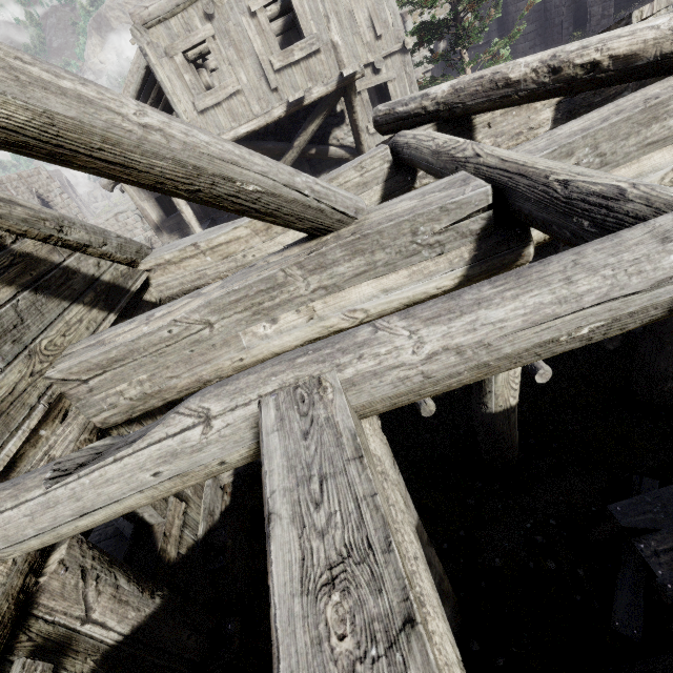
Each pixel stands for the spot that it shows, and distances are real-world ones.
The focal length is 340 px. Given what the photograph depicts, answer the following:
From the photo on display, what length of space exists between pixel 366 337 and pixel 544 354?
0.79 m

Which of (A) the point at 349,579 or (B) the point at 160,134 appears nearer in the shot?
(A) the point at 349,579

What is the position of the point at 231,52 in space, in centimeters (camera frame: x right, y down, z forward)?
(-270, -734, 869)

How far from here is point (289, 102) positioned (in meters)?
9.33

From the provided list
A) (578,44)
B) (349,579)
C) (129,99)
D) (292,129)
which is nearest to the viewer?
(349,579)

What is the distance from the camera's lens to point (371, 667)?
2.50 ft

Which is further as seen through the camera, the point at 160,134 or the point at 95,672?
the point at 95,672

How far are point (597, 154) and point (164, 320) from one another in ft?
12.6

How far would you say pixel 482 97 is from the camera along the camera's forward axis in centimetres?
404

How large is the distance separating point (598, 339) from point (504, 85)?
3.75 metres

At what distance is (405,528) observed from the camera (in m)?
1.38

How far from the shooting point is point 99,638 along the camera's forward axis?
2.65 meters

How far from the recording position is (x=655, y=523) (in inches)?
144

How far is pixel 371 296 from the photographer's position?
291 cm

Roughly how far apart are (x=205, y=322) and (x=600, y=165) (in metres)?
3.57

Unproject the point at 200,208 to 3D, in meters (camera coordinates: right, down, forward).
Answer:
(-6.10, -5.72, 15.08)

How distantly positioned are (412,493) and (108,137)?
6.43 metres

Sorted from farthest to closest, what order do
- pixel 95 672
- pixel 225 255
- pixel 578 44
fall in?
pixel 225 255 → pixel 578 44 → pixel 95 672

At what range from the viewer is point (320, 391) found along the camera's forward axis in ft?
4.74

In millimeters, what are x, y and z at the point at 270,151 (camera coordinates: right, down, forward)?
(-2098, -5891, 10742)

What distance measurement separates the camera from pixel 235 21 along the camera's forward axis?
841cm

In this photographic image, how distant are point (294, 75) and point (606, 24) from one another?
1929 centimetres

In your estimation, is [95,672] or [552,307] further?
[95,672]
